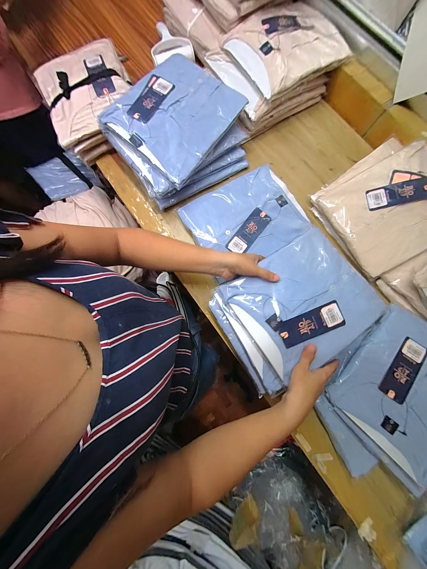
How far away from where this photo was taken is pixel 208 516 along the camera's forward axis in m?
0.61

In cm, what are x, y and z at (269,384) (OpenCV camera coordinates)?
(9.8, 17.5, 32.5)

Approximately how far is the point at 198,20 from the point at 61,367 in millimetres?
851

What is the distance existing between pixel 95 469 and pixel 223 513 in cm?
81.1

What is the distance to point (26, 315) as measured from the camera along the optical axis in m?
0.15

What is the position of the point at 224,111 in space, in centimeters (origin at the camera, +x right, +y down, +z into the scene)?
(2.2, -36.7, 39.3)

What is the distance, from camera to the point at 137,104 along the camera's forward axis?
15.25 inches

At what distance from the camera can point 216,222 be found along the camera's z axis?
417 millimetres

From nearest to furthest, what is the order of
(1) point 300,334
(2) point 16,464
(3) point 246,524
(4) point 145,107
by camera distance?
(2) point 16,464 → (1) point 300,334 → (4) point 145,107 → (3) point 246,524

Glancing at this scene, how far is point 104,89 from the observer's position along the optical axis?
42.0 cm

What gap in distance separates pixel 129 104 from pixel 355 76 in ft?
1.76

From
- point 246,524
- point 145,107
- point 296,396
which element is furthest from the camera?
point 246,524

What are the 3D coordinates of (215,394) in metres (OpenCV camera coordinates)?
(0.011, 0.682, 1.152)

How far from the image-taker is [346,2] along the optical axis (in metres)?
0.44

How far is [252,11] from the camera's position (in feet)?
1.43

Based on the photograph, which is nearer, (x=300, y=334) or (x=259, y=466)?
(x=300, y=334)

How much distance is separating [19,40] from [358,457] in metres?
1.40

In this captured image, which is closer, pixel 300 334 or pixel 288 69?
pixel 300 334

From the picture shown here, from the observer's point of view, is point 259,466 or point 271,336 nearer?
point 271,336

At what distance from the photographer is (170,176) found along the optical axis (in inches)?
15.36

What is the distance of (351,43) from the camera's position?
17.74 inches

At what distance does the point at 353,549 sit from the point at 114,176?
127.5cm

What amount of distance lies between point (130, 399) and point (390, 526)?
559 millimetres
